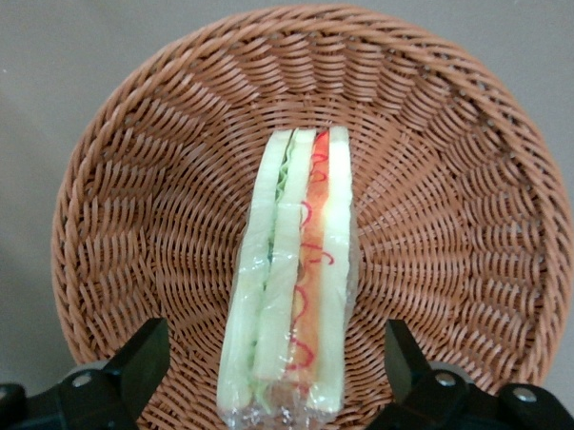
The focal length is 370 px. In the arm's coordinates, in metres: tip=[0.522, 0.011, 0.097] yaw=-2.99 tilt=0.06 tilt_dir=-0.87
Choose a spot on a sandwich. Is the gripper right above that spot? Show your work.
Sandwich: pixel (296, 286)
Spot straight below the gripper: (279, 324)
Offset right in the image ≈ 0.008 m
Offset up in the image ≈ 0.019 m
Image right, in the arm's axes = (cos(yaw), sin(yaw)) = (cos(-2.99), sin(-2.99)) = (-0.989, -0.151)
Image up, in the arm's axes = (-sin(yaw), cos(yaw)) = (0.151, -0.989)
Move = offset right × image right + offset up × image up = 0.008 × (-0.989, -0.151) + 0.019 × (0.151, -0.989) = (-0.005, -0.020) m
Goal = tip + move = (0.522, 0.011) + (-0.005, -0.020) = (0.517, -0.009) m
Distance to move = √((-0.005)² + (-0.020)²) = 0.021 m
Lined up (within 0.02 m)? 0.021 ≥ 0.02, so no
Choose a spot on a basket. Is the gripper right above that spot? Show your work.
Basket: pixel (457, 163)
Spot straight below the gripper: (279, 324)
Offset right in the image ≈ 0.105 m
Offset up in the image ≈ 0.070 m
Image right, in the arm's axes = (cos(yaw), sin(yaw)) = (cos(-2.99), sin(-2.99)) = (-0.989, -0.151)
Image up, in the arm's axes = (-sin(yaw), cos(yaw)) = (0.151, -0.989)
Move = offset right × image right + offset up × image up = 0.105 × (-0.989, -0.151) + 0.070 × (0.151, -0.989) = (-0.093, -0.085) m
Goal = tip + move = (0.522, 0.011) + (-0.093, -0.085) = (0.429, -0.074) m
Distance to move = √((-0.093)² + (-0.085)²) = 0.126 m
Lined up (within 0.02 m)? 0.126 ≥ 0.02, so no
